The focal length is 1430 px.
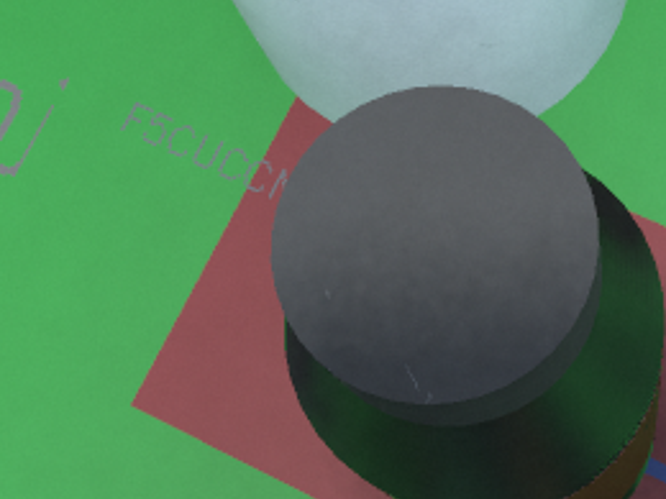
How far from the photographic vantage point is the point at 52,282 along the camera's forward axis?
250 mm

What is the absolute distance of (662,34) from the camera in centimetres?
24.0

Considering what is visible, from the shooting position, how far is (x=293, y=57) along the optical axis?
0.728 ft

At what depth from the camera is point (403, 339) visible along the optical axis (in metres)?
0.13

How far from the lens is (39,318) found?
0.815ft

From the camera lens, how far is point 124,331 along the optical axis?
245 millimetres

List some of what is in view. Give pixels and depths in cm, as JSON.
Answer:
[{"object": "bottle", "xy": [470, 318], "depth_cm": 12.7}]
